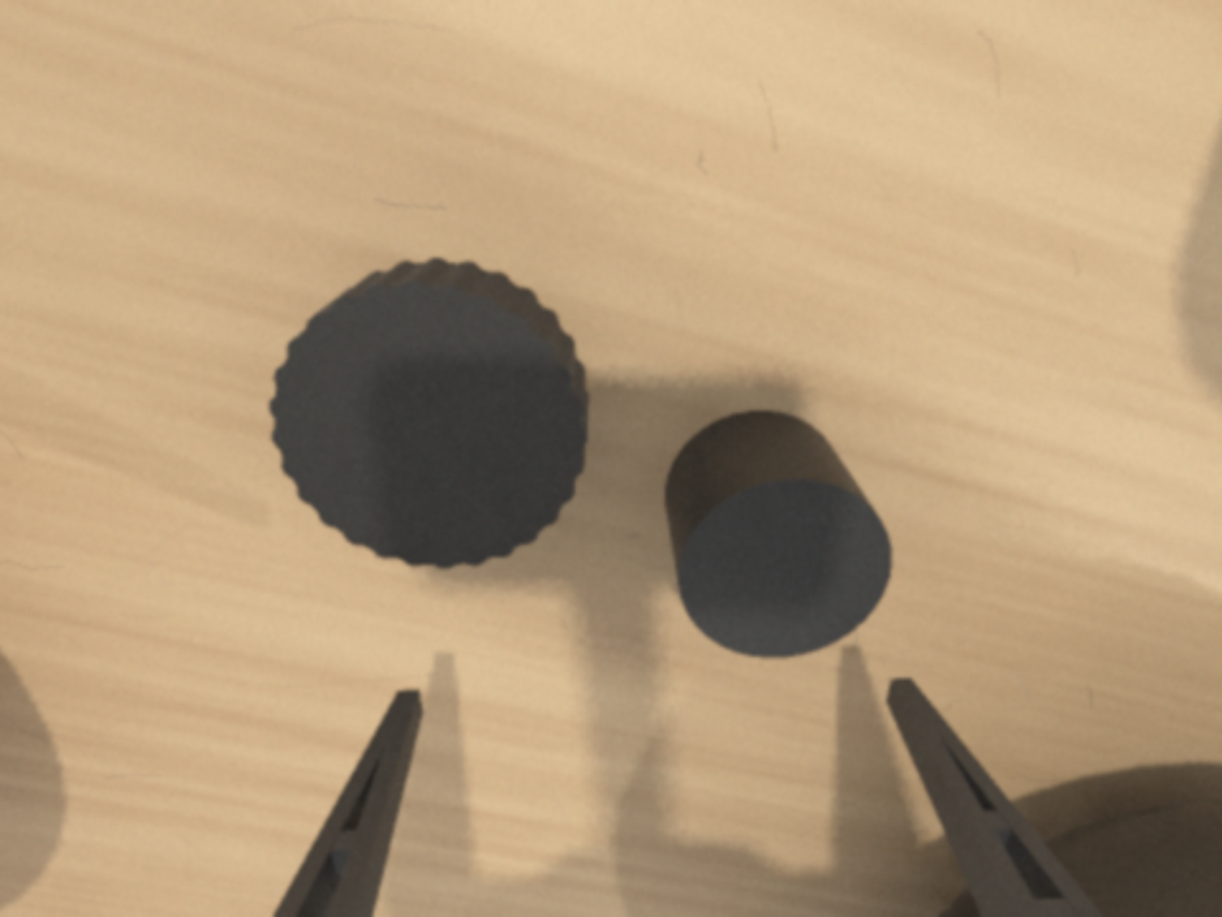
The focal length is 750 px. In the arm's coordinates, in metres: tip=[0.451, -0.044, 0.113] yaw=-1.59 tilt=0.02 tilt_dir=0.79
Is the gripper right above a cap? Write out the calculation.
Cap: at (434, 413)
Spot straight below the gripper: (648, 600)
Gap right in the image ≈ -0.034 m
Gap up in the image ≈ 0.045 m
Image right, in the arm's axes = (cos(yaw), sin(yaw)) = (cos(-1.59), sin(-1.59)) = (-0.019, -1.000)
Image up, in the arm's axes = (-sin(yaw), cos(yaw)) = (1.000, -0.019)
Move = gap right × image right + gap up × image up = -0.034 × (-0.019, -1.000) + 0.045 × (1.000, -0.019) = (0.046, 0.033) m
Target = tip + move = (0.451, -0.044) + (0.046, 0.033) = (0.497, -0.011) m
Distance to move = √(0.046² + 0.033²) = 0.057 m
Lined up (within 0.02 m)? 0.057 ≥ 0.02, so no
